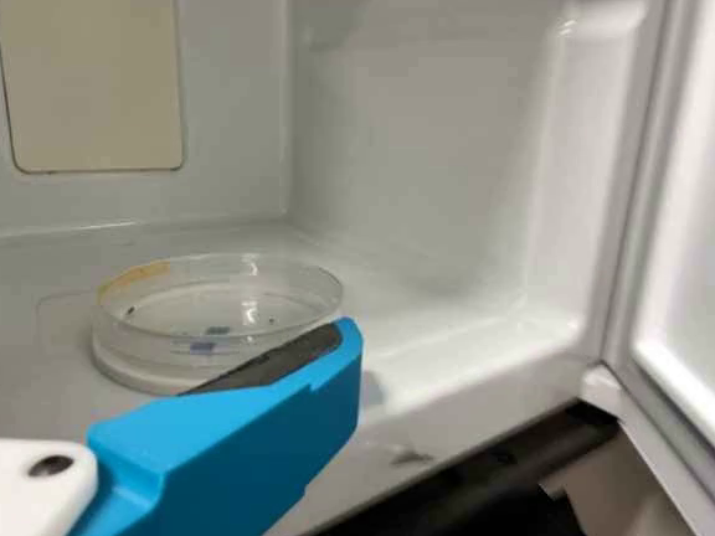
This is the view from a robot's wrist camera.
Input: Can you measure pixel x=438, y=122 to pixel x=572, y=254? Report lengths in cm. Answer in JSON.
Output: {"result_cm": 10.8}
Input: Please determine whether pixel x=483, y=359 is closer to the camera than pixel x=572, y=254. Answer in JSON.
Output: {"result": true}
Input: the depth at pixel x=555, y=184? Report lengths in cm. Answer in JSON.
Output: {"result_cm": 24.5}
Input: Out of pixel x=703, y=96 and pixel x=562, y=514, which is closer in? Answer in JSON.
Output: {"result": "pixel x=703, y=96"}
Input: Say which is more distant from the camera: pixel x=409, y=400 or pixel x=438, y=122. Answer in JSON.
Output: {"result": "pixel x=438, y=122"}
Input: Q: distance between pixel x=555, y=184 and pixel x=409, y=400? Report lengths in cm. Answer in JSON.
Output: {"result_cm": 12.6}
